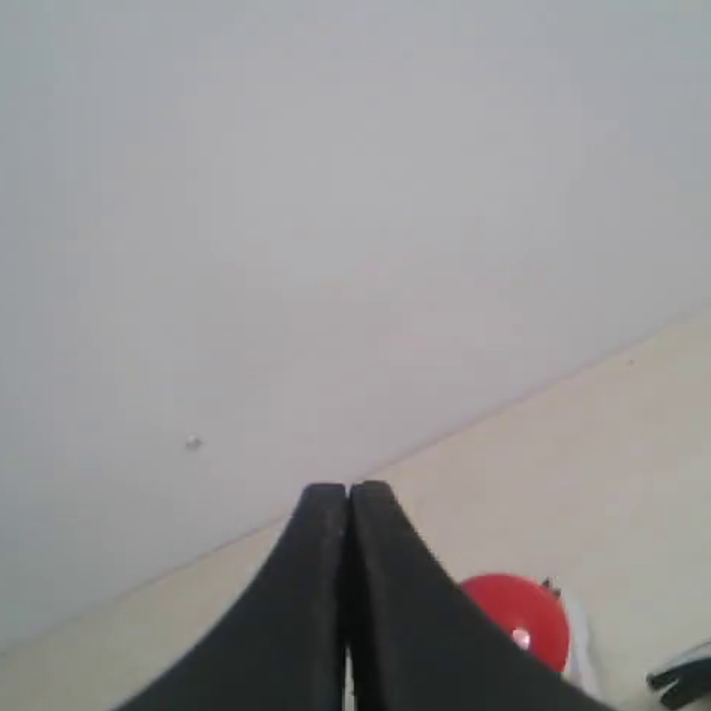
| left or right from the gripper to the red button @ (518, 621) | right |
| gripper approach distance the red button @ (518, 621) | 20.6cm |
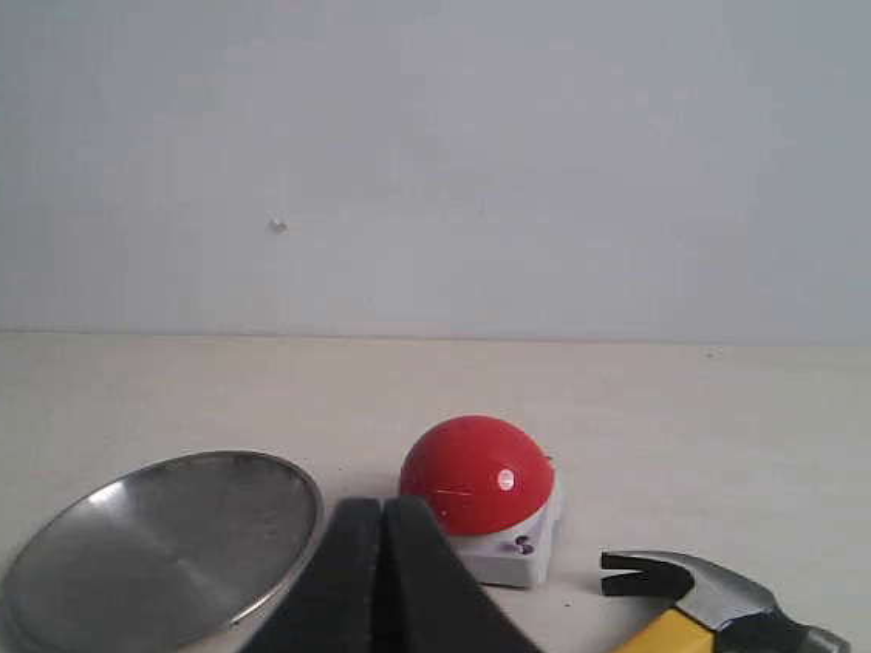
| left or right from the gripper to the button @ (477, 478) | right |
| gripper approach distance the button @ (477, 478) | 25.5cm |
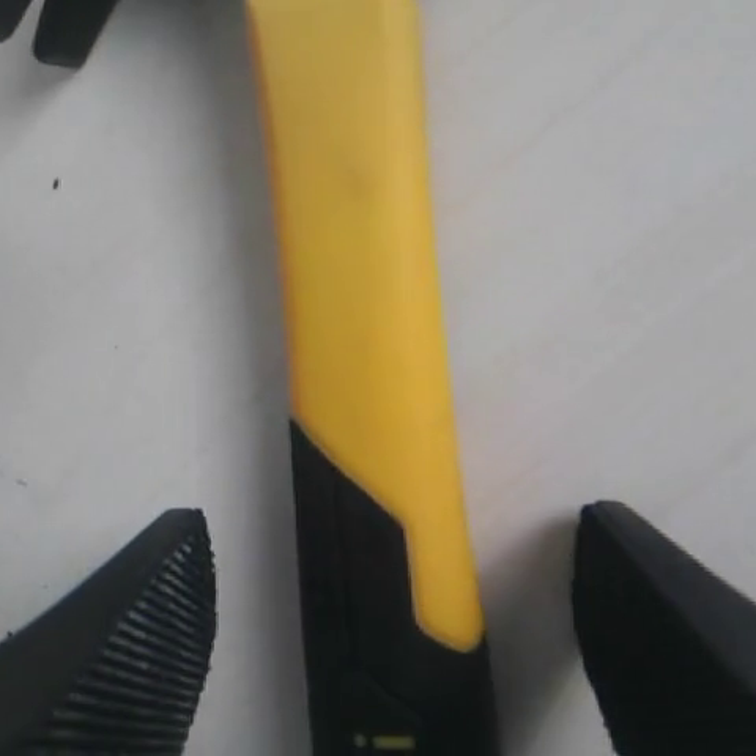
| gripper approach distance the hammer @ (359, 315) | 0.5cm |
